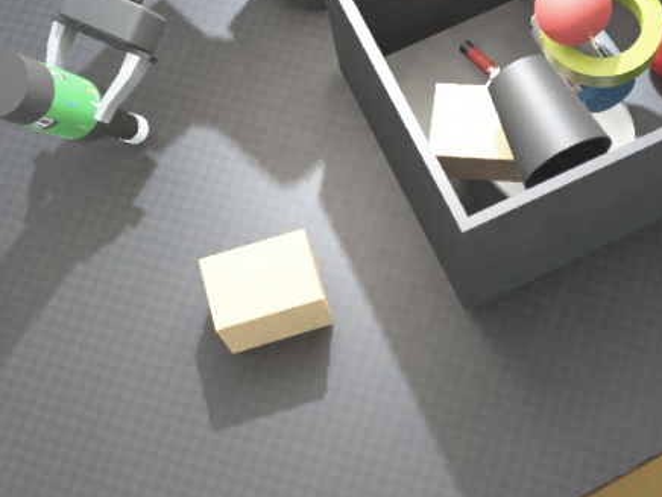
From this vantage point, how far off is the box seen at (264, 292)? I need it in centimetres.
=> Roughly 109.0 cm.
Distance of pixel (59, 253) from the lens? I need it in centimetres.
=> Roughly 121.9 cm.
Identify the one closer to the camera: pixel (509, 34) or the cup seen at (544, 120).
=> The cup seen at (544, 120).
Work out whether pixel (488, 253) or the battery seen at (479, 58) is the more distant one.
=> The battery seen at (479, 58).
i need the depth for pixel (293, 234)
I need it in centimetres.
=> Roughly 110.7 cm.
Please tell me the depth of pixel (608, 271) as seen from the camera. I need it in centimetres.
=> Roughly 114.6 cm.
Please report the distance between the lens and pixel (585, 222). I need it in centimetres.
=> Roughly 106.1 cm.
